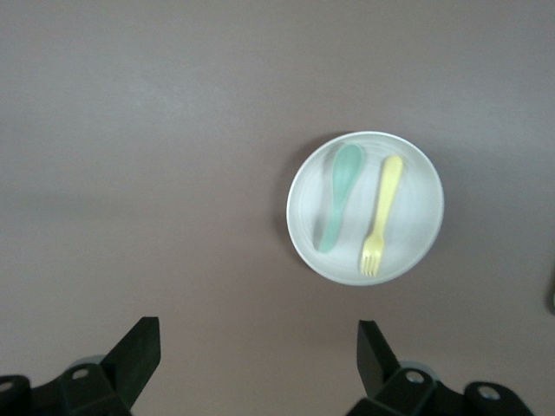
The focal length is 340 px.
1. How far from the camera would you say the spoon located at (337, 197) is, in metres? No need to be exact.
0.43 metres
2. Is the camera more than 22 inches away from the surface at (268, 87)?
nope
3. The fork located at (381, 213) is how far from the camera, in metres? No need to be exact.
0.44 metres
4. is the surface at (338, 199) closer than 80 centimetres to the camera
yep
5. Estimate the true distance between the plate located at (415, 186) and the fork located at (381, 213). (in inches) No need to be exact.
2 inches
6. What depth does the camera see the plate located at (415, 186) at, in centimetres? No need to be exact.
44 centimetres
